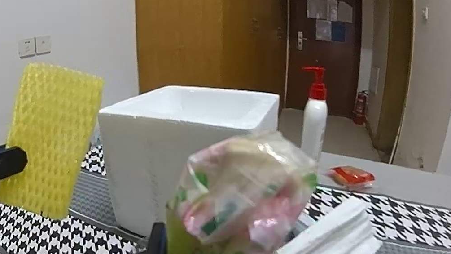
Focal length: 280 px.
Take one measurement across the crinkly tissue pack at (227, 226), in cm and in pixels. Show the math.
Physical size ≈ 3.2 cm
Edge pixels: (173, 195), (273, 253)
Size in pixels = √((273 − 173)² + (253 − 195)²) = 116 px
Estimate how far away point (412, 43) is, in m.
1.414
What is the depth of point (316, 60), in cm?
337.0
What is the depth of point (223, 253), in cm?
7.2
